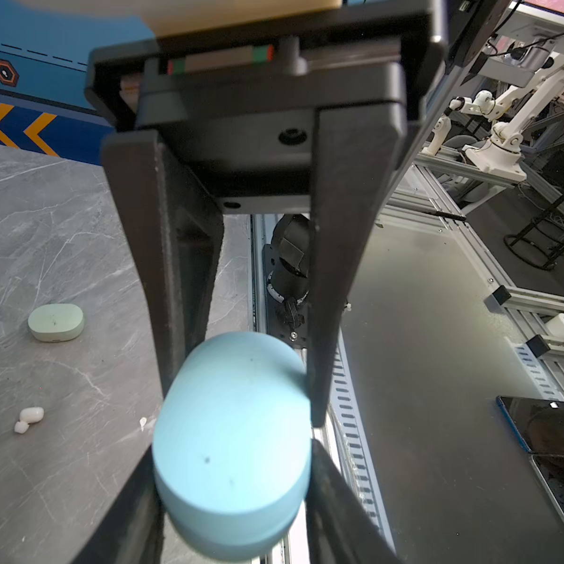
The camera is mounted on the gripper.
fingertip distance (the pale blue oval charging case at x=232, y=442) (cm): 2.2
